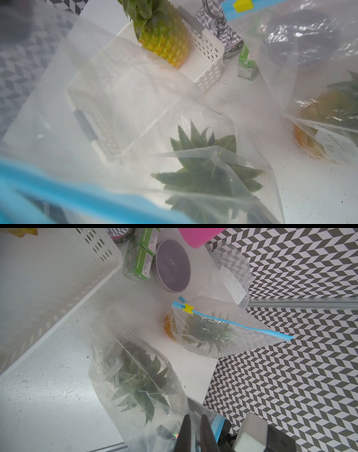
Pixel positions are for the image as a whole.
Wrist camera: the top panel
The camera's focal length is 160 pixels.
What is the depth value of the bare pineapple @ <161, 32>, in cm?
31.0cm.
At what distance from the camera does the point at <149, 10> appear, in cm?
26.2cm.
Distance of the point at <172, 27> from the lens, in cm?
32.5cm.
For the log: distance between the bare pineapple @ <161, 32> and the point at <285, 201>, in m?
0.354m.
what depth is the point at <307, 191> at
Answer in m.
0.251m.
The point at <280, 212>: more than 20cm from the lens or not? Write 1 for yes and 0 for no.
1
